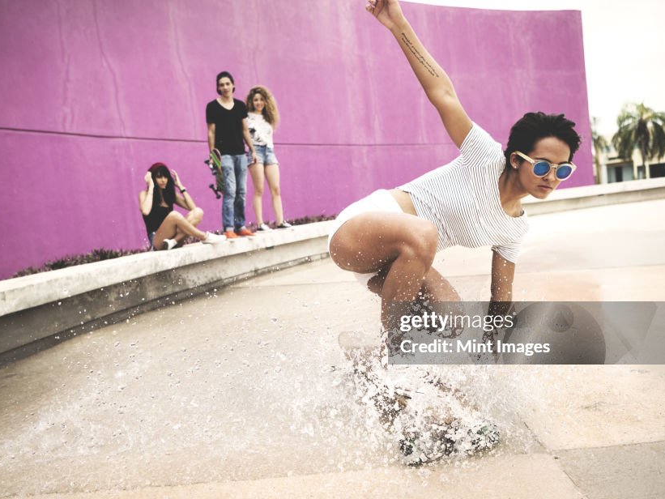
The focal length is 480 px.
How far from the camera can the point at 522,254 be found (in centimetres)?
536

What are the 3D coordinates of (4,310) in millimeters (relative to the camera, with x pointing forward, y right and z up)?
(2757, -1948, -363)

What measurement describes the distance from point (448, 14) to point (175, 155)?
8126 mm

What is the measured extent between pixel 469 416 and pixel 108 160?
17.5 ft

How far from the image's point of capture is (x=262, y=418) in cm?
191

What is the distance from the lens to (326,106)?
29.9 ft

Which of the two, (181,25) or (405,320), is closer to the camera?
(405,320)

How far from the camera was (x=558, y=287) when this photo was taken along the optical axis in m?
3.66

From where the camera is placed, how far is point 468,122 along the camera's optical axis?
2081 mm

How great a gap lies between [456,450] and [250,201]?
6436 millimetres

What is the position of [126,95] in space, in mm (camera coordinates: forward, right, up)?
(5943, -2599, 1938)

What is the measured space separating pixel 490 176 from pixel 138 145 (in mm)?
5156

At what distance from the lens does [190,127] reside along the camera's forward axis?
266 inches

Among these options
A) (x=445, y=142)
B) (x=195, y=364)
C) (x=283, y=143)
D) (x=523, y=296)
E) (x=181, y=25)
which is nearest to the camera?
(x=195, y=364)

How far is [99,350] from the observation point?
3.00 meters

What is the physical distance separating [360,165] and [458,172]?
7.85 m

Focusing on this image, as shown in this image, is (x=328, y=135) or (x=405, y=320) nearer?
(x=405, y=320)

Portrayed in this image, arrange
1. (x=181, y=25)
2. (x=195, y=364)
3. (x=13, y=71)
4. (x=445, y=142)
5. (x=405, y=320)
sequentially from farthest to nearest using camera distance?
(x=445, y=142)
(x=181, y=25)
(x=13, y=71)
(x=195, y=364)
(x=405, y=320)

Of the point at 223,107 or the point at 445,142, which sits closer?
the point at 223,107

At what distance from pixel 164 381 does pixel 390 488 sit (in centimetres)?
140

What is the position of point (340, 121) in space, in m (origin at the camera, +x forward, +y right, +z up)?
(9.41, 0.15, 2.49)

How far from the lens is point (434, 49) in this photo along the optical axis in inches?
447

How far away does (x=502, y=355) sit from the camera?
2328 mm
